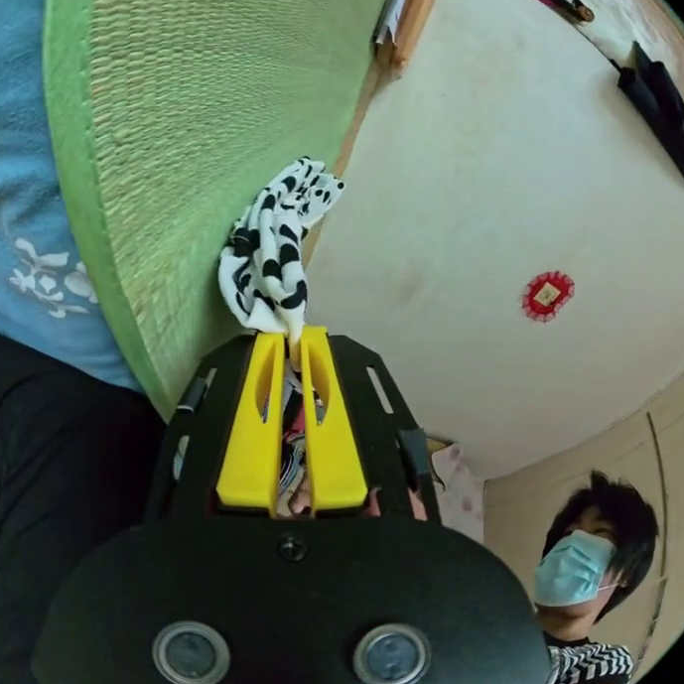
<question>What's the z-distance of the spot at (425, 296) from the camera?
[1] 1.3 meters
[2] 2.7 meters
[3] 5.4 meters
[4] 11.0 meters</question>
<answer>1</answer>
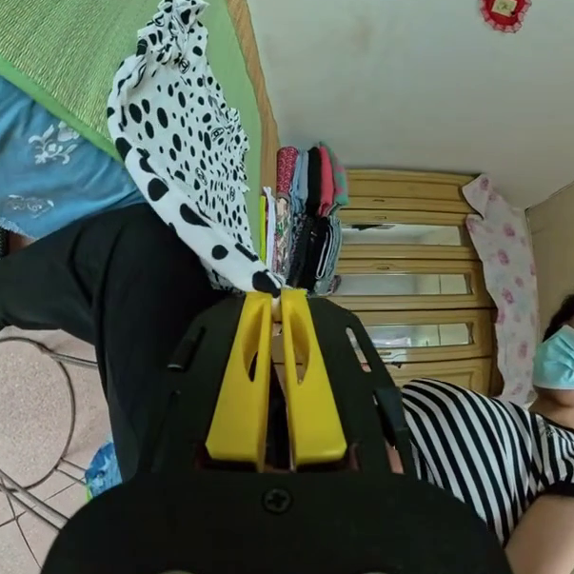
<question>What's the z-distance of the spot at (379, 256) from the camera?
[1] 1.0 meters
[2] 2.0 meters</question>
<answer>2</answer>
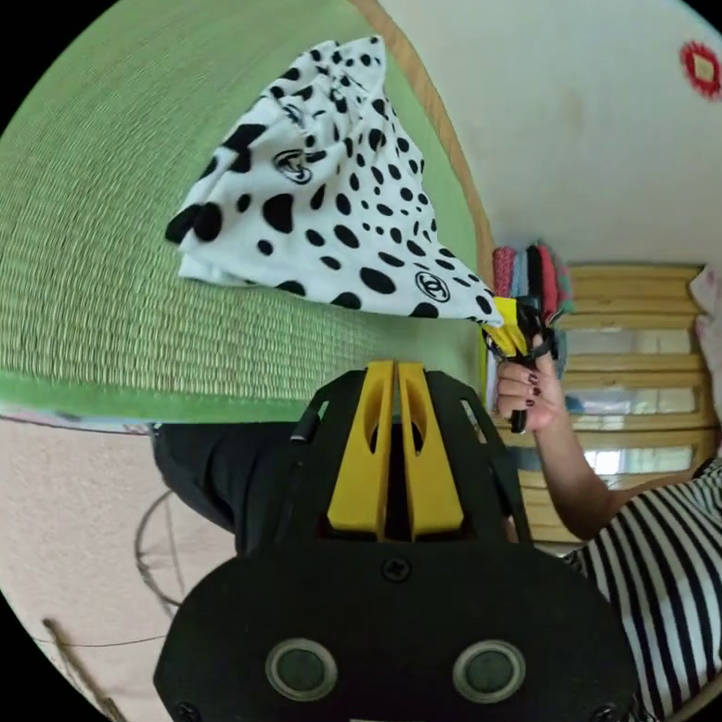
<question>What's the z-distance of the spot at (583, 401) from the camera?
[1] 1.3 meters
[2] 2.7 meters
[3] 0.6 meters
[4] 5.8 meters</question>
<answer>1</answer>
